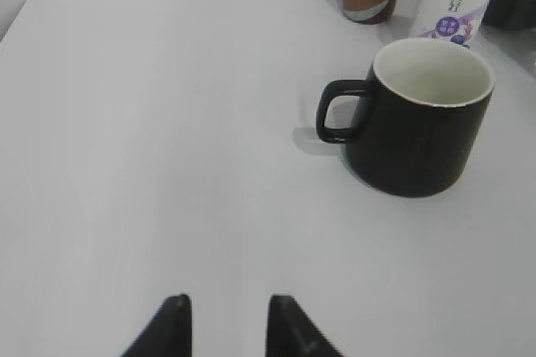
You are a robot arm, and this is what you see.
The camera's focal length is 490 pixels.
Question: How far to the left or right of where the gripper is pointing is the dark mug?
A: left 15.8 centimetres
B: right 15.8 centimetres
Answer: B: right 15.8 centimetres

